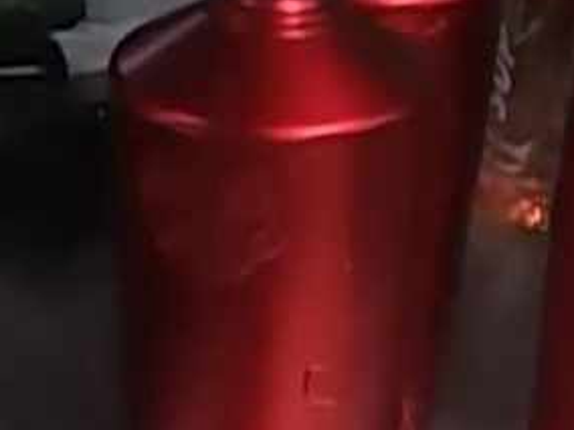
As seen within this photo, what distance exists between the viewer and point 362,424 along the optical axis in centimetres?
38.8

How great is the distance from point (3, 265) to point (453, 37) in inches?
11.96

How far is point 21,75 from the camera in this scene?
0.806 m

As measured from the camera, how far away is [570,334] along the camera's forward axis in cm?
49.2

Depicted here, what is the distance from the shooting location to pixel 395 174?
379 millimetres

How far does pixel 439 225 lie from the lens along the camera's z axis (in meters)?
0.422

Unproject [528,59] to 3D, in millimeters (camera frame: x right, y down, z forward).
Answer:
(131, -84, 769)

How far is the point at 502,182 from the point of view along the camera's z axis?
2.455 ft

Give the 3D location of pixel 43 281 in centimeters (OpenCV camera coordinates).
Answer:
(-11.1, 3.0, 65.0)

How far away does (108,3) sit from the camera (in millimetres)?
959

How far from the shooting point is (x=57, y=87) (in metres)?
0.800

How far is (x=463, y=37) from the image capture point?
43.1 centimetres

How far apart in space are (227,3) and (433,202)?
0.293 ft

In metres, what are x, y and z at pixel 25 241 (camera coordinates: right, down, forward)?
(-0.127, 0.013, 0.693)
